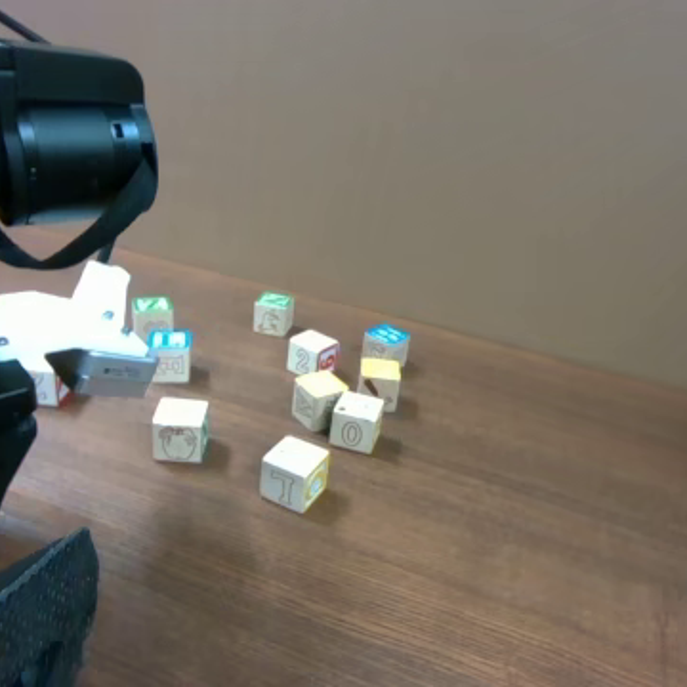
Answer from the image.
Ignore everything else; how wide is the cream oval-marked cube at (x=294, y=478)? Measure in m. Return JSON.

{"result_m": 0.04}

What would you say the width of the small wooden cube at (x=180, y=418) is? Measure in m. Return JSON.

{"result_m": 0.03}

